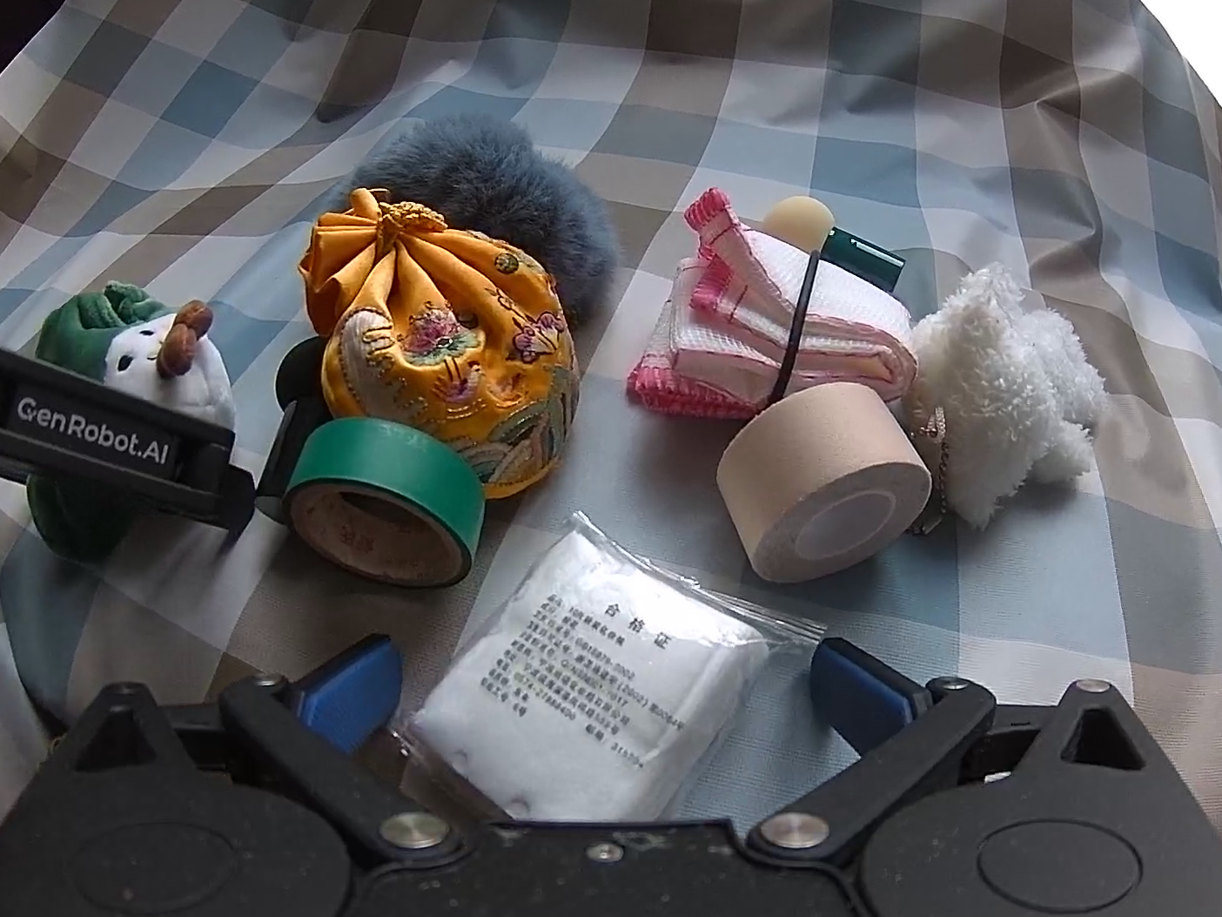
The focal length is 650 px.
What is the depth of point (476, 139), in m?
0.179
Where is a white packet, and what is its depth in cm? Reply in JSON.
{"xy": [602, 684], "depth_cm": 11.9}
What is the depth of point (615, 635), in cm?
12.5
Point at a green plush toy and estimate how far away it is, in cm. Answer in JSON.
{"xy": [148, 350], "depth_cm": 14.6}
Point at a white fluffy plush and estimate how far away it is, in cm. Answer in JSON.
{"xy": [1004, 366], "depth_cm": 14.7}
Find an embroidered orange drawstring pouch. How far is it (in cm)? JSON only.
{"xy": [443, 330], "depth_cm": 14.5}
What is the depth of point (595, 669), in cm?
12.1
